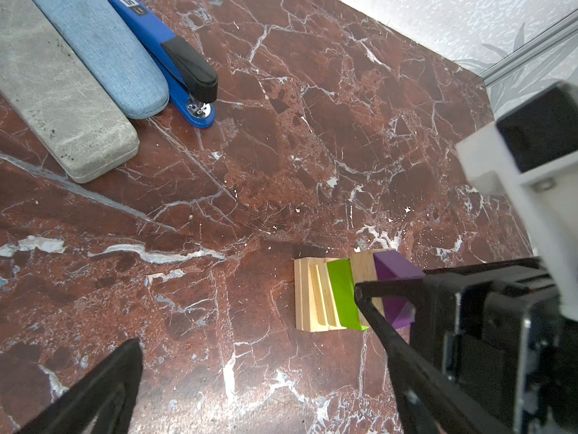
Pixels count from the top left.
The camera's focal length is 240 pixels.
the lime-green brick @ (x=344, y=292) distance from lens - 24.4 cm
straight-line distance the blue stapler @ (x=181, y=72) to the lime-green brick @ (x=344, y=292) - 26.4 cm
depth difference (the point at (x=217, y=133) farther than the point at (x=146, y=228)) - 6.3 cm
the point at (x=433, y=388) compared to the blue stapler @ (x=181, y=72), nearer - The point at (x=433, y=388)
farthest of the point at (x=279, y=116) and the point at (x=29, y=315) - The point at (x=279, y=116)
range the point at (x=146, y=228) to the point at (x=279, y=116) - 22.9 cm
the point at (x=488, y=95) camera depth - 76.5 cm
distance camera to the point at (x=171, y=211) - 25.1 cm
